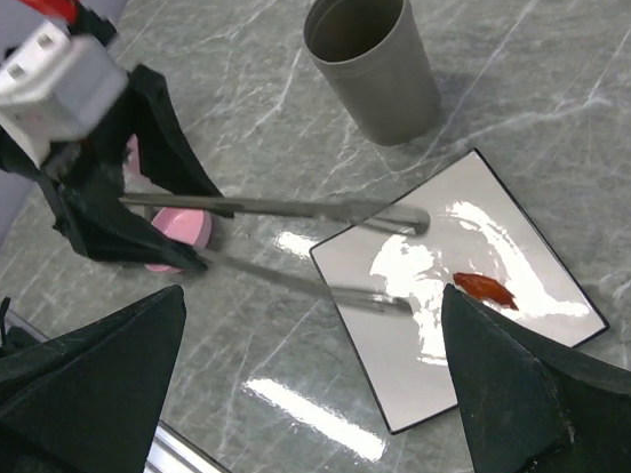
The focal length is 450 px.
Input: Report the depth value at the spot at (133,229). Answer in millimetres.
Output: Roughly 277 mm from the viewpoint.
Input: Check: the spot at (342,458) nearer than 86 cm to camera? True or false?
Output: True.
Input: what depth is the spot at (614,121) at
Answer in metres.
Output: It's about 0.437 m away.
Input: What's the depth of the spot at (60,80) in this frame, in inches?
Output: About 7.3 in from the camera.
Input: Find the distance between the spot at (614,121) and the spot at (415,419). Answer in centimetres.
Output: The distance is about 35.2 cm.
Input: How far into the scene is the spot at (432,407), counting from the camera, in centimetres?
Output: About 41.1 cm from the camera.
